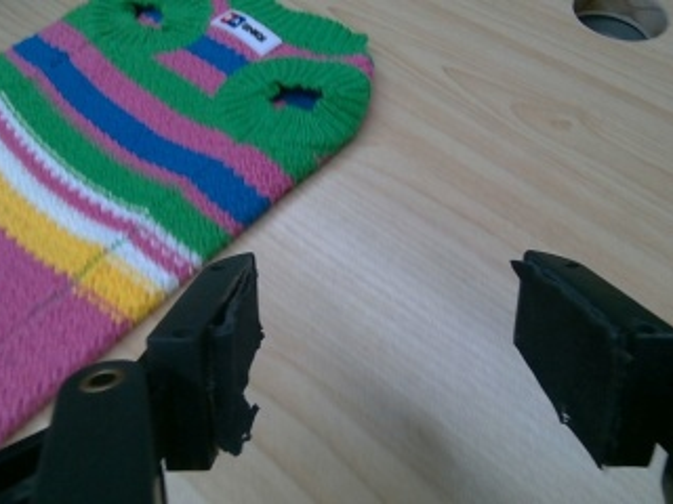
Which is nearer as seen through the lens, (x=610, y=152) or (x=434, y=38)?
(x=610, y=152)

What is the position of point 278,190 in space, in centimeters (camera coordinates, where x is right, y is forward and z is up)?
(-2.3, 18.2, 2.5)

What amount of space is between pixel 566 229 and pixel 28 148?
0.222m

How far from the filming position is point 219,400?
0.246 feet

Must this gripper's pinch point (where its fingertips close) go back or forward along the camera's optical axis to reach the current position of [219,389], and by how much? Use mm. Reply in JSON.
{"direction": "back", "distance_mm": 37}

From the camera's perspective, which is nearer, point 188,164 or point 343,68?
point 188,164

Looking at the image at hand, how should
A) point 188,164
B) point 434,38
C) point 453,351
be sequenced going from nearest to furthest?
point 453,351, point 188,164, point 434,38

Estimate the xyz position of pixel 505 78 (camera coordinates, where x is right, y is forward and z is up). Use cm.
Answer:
(8.2, 21.8, 8.4)

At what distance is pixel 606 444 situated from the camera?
0.071 m

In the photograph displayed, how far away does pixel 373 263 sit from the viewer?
0.558 feet

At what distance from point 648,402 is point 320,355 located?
0.101 m

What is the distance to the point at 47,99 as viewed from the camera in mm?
205

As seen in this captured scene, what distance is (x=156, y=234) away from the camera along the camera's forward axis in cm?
17.0

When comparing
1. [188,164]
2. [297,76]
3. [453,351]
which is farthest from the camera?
[297,76]

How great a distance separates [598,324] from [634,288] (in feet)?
0.372

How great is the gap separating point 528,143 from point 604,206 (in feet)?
0.136

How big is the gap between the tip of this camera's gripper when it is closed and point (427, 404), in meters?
0.055

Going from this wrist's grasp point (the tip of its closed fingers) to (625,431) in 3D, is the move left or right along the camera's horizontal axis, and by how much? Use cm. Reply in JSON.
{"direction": "right", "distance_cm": 3.4}

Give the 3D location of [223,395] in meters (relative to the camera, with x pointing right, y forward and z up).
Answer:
(-0.018, 0.075, -0.024)

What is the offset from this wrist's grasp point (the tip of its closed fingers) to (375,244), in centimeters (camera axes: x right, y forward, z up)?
(0.3, 6.2, 1.1)

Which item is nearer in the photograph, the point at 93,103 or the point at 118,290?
the point at 118,290

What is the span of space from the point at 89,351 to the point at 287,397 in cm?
6.7

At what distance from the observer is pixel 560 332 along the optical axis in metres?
0.083

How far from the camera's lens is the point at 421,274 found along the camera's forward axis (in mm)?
168

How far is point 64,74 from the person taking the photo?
0.698 feet

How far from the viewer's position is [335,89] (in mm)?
206

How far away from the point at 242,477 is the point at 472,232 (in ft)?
0.385
